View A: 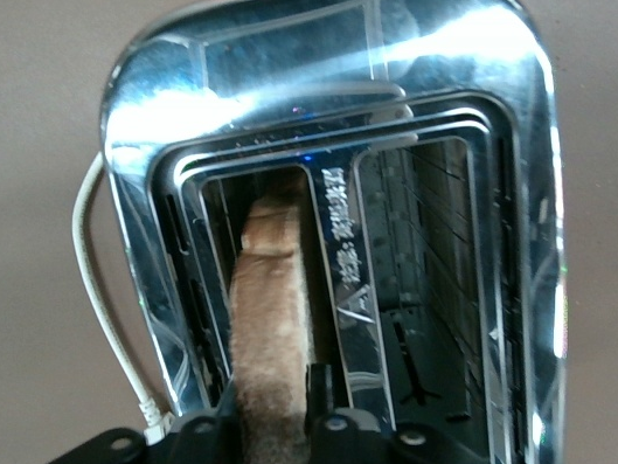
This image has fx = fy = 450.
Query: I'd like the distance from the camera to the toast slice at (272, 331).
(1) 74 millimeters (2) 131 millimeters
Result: 2
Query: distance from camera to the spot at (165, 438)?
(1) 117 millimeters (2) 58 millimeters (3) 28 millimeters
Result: 1
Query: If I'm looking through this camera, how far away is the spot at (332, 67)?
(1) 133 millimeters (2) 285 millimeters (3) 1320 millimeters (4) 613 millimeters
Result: 1
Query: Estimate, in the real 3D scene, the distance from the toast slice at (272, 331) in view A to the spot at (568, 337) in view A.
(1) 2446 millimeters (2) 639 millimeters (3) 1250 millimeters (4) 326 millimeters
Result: 4
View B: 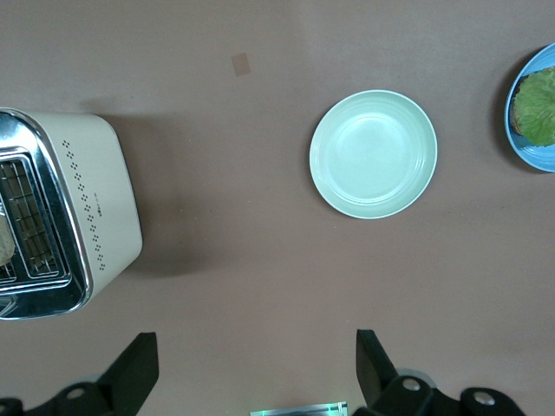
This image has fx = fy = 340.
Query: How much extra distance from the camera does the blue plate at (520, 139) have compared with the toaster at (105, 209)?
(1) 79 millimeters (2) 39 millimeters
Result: 1
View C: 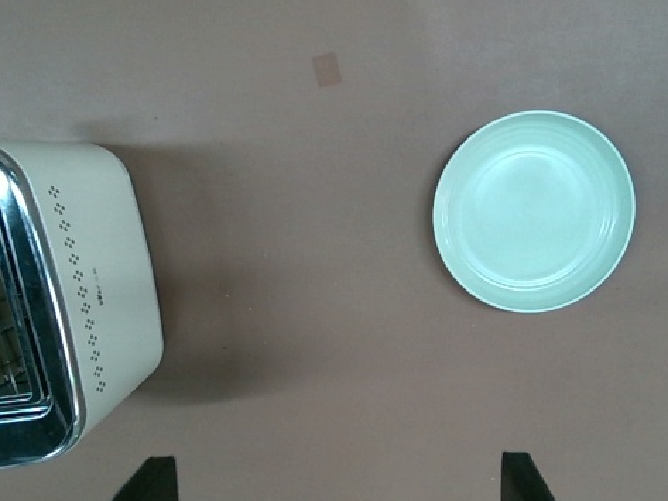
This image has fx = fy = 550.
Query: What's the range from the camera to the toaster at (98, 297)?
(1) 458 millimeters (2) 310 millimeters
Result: 1
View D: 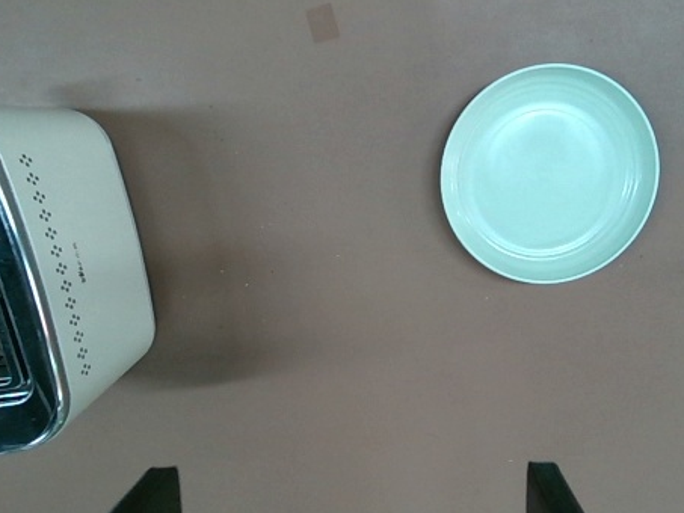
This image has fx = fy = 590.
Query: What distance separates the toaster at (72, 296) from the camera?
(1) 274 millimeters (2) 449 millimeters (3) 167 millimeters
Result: 2
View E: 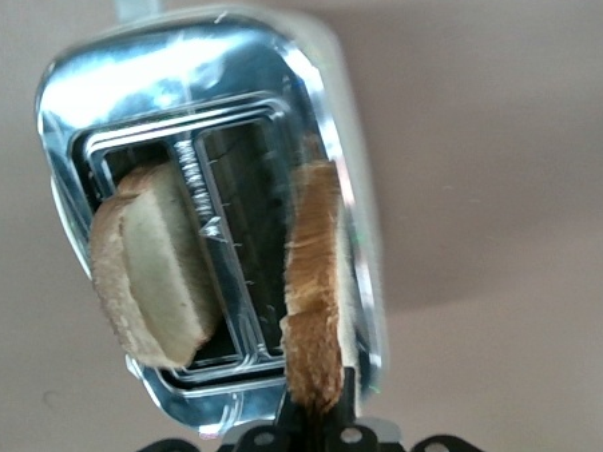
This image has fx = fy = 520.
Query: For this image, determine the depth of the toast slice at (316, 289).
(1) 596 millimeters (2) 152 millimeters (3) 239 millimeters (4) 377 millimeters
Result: 2
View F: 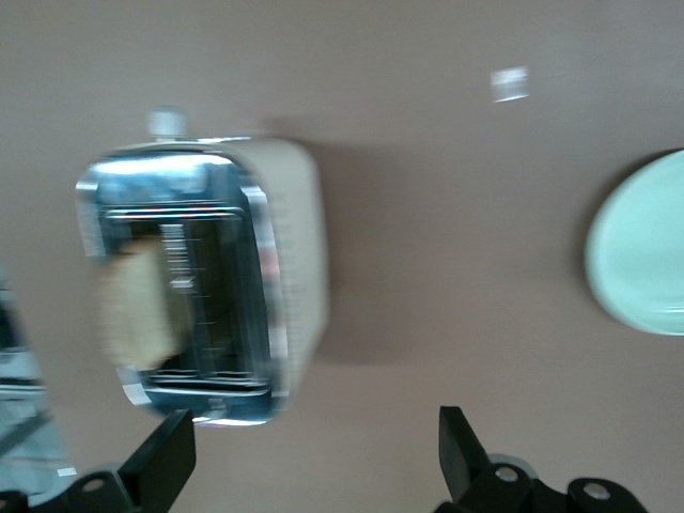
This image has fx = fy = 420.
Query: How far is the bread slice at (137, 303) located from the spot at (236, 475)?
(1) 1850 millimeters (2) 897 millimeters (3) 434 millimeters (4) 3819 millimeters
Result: 3
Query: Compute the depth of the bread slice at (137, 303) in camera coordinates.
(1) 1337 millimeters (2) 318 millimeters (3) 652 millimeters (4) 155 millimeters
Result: 2
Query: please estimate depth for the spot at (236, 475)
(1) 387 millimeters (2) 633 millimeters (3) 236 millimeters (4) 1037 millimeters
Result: 2
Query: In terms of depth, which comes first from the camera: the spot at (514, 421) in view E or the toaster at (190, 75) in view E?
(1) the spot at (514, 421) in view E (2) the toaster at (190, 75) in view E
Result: 2
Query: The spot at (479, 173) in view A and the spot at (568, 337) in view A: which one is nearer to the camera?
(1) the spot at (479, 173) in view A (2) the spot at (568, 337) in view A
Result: 1
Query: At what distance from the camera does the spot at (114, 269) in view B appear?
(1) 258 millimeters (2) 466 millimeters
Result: 2
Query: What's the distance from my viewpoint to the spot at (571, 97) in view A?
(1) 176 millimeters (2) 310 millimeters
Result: 2
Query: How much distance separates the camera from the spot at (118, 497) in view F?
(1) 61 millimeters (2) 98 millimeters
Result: 2
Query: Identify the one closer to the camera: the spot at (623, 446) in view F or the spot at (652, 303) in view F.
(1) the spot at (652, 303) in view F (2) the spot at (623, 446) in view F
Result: 1
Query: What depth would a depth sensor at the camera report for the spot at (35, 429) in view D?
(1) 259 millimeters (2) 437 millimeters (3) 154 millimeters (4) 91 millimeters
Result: 2
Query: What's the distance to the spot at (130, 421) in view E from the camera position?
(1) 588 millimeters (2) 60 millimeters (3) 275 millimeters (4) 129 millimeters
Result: 1
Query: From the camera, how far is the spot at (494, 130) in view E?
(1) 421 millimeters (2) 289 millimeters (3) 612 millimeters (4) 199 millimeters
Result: 1
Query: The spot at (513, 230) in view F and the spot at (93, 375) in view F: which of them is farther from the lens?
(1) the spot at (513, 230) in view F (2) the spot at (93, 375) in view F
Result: 2
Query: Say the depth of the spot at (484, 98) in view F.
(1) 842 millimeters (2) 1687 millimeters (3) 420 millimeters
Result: 3
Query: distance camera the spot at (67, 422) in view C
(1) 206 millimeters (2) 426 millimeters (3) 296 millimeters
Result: 2
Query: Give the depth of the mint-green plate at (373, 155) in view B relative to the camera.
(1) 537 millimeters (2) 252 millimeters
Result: 1
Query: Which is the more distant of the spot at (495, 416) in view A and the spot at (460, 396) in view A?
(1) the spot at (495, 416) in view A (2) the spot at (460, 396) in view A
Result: 2
